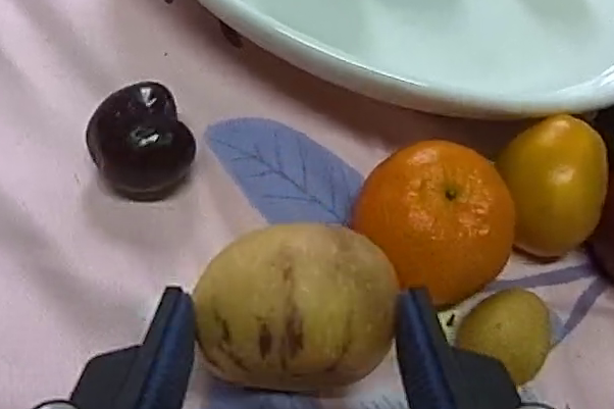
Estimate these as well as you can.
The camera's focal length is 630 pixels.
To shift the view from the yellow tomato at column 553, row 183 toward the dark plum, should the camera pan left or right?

left

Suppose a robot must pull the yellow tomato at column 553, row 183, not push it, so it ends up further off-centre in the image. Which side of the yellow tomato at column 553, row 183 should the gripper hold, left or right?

right

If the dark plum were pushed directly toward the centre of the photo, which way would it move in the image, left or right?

right

